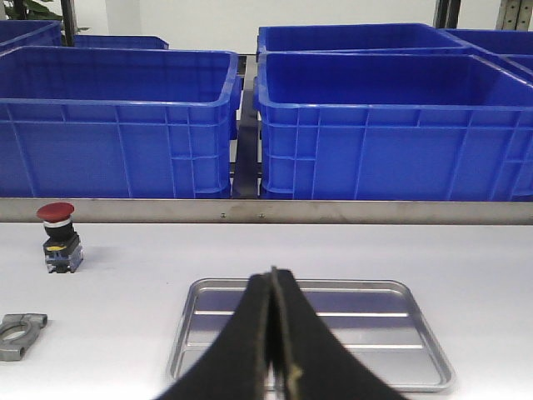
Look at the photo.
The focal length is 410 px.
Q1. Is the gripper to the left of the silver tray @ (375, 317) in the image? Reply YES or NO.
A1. YES

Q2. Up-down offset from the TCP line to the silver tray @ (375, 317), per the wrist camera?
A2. Down by 18.9 cm

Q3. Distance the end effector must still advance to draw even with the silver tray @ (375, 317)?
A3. 23.7 cm

